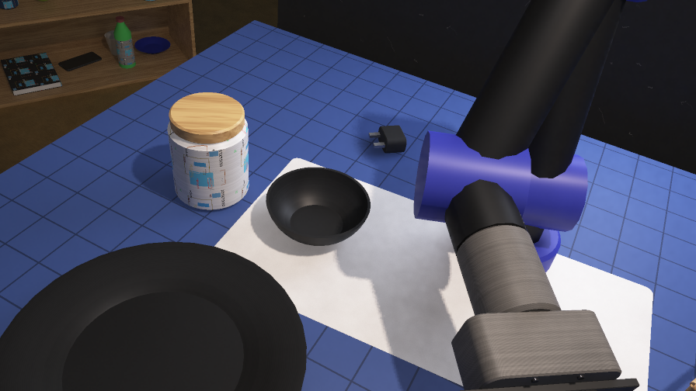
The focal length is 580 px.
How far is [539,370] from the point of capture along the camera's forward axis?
380 millimetres

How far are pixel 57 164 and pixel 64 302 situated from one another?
0.723ft

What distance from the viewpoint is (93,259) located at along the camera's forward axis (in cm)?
56.1

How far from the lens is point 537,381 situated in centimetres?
38.1

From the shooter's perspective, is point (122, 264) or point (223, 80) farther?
point (223, 80)

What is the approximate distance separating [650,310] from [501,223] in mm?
266

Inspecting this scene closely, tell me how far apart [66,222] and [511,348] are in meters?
0.47

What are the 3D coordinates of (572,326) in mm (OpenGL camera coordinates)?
(156, -92, -407)

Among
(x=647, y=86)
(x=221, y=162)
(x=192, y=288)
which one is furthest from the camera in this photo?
(x=647, y=86)

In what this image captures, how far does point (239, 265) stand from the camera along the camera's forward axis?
0.58 metres

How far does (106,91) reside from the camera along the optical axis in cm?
223.2

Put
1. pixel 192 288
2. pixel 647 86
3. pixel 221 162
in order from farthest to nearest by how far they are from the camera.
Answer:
1. pixel 647 86
2. pixel 221 162
3. pixel 192 288

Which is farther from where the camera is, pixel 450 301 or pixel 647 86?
pixel 647 86

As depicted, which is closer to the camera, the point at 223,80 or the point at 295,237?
the point at 295,237

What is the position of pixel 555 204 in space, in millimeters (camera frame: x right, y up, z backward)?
(198, -9, -556)

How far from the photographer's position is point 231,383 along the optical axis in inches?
19.40

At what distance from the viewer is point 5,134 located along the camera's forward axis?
198.2 cm

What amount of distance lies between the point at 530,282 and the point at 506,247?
0.03 m

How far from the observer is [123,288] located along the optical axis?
21.64 inches

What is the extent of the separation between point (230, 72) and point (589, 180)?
0.53m

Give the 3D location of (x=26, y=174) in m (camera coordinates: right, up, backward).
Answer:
(-0.365, 0.024, -0.662)

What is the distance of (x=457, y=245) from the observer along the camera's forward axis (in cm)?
46.9

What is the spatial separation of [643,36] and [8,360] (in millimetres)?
847
